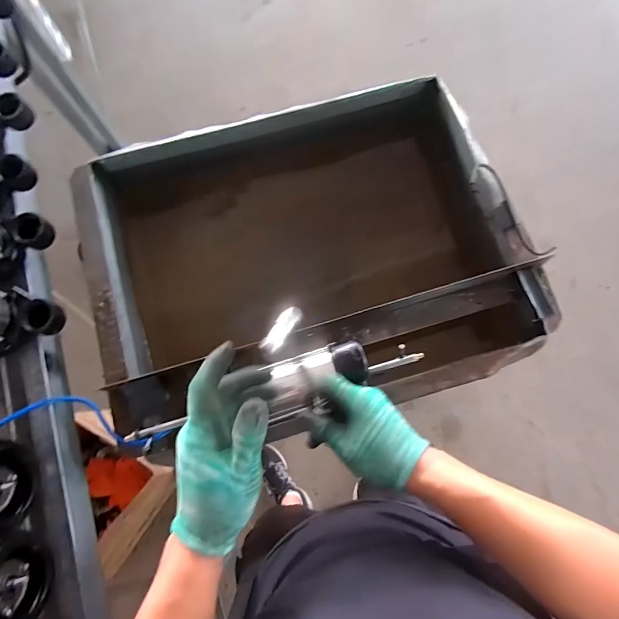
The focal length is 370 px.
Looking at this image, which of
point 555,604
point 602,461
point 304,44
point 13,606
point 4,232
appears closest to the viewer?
point 555,604

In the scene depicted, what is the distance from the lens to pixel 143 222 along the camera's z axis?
802mm

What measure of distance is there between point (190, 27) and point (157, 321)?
5.748ft

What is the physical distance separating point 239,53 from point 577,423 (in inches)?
88.03

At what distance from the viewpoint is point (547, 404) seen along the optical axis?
4.478 feet

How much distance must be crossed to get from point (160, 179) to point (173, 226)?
9.8 centimetres

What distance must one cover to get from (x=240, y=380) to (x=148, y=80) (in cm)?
181.8

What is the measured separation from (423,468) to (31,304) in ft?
2.132

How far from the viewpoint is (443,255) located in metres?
0.811

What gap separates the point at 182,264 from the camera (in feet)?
2.814

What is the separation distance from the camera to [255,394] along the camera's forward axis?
1.196ft

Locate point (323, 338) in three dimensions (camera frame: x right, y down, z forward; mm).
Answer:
(23, 51, 626)

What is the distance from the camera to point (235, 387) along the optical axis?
0.344 m

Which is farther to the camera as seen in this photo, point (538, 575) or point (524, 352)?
point (524, 352)

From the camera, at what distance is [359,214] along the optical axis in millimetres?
872

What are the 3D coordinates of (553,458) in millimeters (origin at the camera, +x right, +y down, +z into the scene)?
(884, 540, 1287)

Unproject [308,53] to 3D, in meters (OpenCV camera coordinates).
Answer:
(-0.005, -1.390, 2.131)

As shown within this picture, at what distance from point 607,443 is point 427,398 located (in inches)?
27.20

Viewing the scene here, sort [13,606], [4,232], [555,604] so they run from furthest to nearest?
[4,232] → [13,606] → [555,604]

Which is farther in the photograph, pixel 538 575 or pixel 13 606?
pixel 13 606

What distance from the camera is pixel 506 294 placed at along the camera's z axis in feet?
2.105

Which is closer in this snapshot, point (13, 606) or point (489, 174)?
point (13, 606)

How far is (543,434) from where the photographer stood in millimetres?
1322
